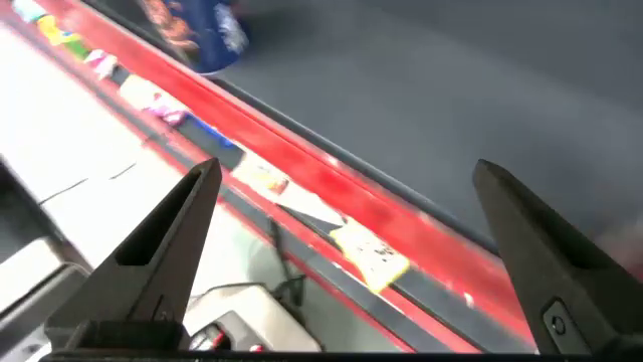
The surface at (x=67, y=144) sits 141.4 cm from the camera.
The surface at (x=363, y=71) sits 25.3 cm from the camera.
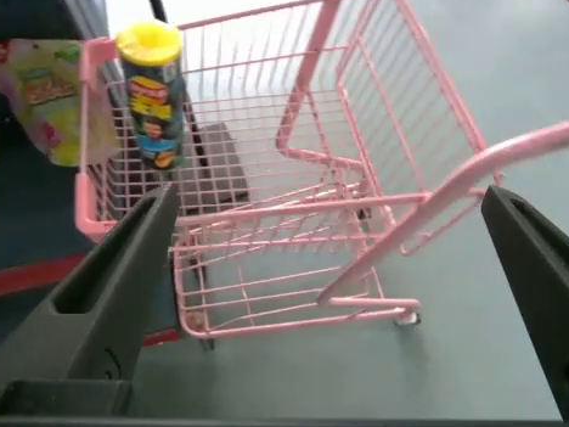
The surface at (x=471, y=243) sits 127.4 cm from the camera.
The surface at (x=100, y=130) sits 56.1 cm from the camera.
